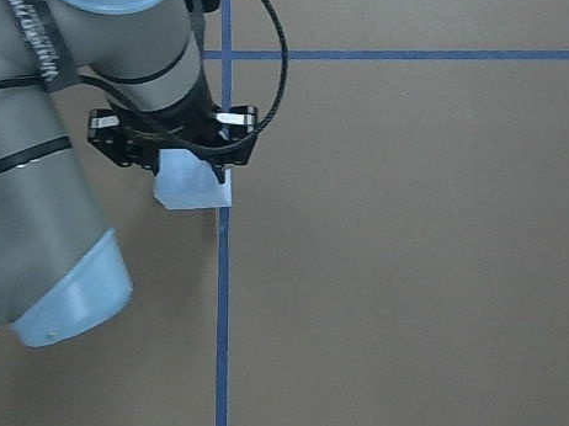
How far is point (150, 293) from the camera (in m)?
0.811
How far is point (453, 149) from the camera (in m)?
0.863
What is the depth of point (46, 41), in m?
0.498
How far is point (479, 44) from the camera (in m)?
0.905
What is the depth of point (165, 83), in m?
0.577
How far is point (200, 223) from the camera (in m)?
0.832
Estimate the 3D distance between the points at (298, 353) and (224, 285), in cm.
9.4
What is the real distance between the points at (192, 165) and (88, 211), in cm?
24.4
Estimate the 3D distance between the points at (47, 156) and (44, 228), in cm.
4.2
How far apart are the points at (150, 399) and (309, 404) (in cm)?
14.3
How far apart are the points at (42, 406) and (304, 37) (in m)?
0.448
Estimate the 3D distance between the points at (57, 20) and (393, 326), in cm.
45.6
